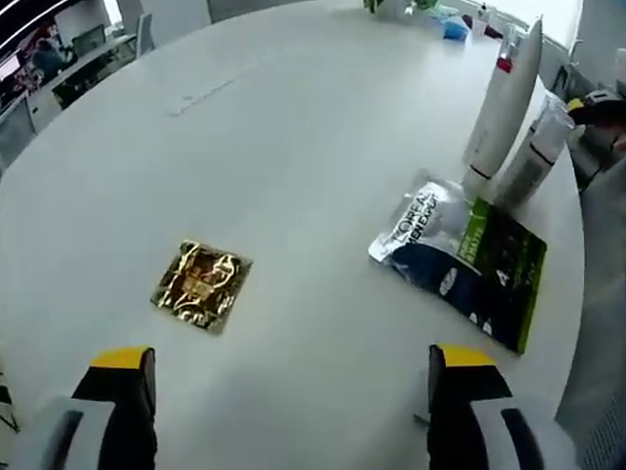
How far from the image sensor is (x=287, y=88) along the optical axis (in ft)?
1.104

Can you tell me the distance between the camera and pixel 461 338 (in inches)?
6.19

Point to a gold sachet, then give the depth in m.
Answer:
[201,285], 0.183 m

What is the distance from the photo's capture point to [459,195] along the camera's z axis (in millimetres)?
220

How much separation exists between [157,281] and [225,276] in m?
0.062

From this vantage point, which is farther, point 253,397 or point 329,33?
point 329,33

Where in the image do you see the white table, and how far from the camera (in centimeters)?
[264, 144], 26.6 centimeters

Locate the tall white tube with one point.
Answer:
(504, 101)

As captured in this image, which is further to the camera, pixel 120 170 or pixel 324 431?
pixel 120 170

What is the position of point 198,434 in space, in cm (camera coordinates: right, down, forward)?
(-7.4, 13.7, 12.5)

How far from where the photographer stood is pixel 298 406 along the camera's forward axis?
14.0 cm

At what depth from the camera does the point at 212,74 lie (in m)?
0.390

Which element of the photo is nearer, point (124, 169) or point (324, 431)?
point (324, 431)

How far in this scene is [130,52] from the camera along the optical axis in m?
1.498

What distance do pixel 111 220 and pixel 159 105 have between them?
0.241 metres

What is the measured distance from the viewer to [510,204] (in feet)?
0.641

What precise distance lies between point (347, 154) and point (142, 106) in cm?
38.1

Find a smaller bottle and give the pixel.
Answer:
[535, 158]

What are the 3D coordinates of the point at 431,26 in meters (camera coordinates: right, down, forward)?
(0.451, -0.747, 0.647)

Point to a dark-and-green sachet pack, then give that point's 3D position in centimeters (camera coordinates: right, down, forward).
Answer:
(467, 262), at (12.6, 2.2, 18.5)

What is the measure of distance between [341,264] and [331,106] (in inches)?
8.52

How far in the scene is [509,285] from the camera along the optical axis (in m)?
0.172
